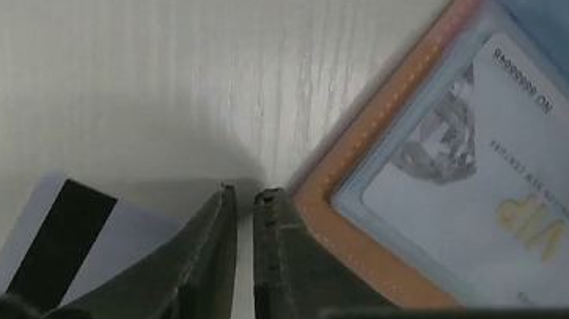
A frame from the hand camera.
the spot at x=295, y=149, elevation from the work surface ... 0.0 cm
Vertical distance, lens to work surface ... 13.6 cm
